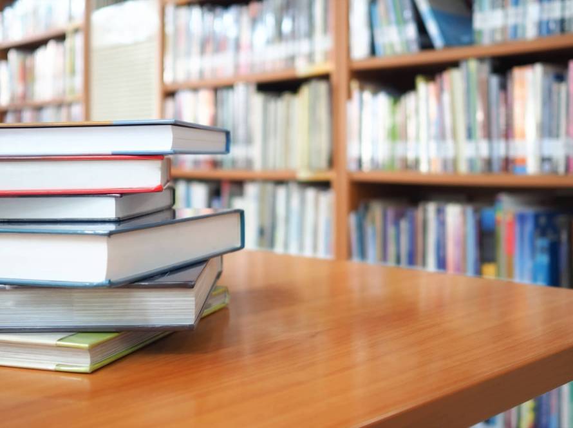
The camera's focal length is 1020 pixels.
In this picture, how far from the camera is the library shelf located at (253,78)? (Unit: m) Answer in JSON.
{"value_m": 3.9}
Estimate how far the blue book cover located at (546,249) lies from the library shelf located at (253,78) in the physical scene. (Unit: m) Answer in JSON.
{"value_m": 1.4}
